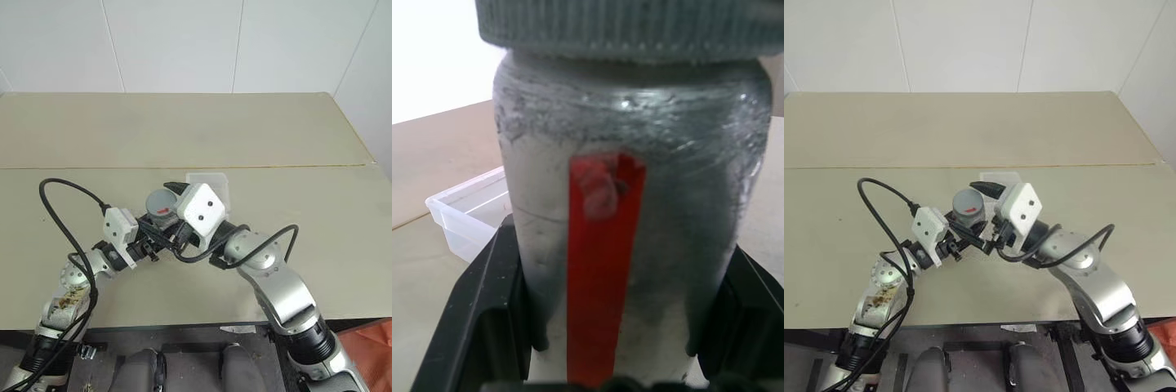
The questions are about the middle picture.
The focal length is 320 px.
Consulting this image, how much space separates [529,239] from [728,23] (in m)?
0.048

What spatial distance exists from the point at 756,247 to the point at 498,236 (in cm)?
22.6

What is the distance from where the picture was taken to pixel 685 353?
7.2 centimetres

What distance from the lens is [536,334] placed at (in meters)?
0.071

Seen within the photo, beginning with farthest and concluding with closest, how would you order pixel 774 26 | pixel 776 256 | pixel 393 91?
pixel 393 91 > pixel 776 256 > pixel 774 26

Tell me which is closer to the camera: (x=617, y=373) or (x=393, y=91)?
(x=617, y=373)

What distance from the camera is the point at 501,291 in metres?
0.061

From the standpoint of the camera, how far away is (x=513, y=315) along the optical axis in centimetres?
6.0

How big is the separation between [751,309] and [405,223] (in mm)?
317

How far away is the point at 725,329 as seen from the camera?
0.212 ft

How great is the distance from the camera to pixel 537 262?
0.201ft

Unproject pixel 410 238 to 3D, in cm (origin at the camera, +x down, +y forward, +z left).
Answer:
(3.8, 27.6, 15.6)

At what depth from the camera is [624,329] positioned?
63 mm

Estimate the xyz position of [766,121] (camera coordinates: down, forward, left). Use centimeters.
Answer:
(-1.4, 6.1, -3.3)

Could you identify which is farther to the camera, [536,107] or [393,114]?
[393,114]

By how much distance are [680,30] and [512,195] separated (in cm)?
4.0

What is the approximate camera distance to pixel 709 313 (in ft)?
0.225

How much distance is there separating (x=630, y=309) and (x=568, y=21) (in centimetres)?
5.0

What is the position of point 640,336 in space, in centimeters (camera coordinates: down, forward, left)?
(2.8, 6.4, -1.0)

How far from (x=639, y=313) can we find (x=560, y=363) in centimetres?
2.4

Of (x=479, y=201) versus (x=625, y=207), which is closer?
(x=625, y=207)

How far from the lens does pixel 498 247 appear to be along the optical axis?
0.072m

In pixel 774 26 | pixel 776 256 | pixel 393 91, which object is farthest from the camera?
pixel 393 91
